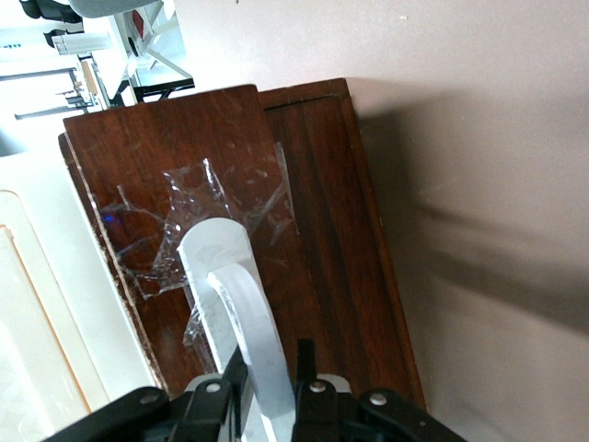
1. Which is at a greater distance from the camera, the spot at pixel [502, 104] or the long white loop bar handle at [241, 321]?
the spot at pixel [502, 104]
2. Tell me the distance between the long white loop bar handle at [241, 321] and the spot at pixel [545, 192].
approx. 0.168 m
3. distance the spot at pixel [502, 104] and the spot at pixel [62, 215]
approx. 0.262 m
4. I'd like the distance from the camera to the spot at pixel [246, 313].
approx. 0.128 m
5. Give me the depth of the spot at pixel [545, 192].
approx. 0.184 m
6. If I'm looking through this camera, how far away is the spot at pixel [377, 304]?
approx. 0.318 m
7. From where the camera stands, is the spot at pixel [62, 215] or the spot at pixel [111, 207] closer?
the spot at pixel [111, 207]
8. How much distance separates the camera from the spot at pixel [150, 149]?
approx. 0.145 m
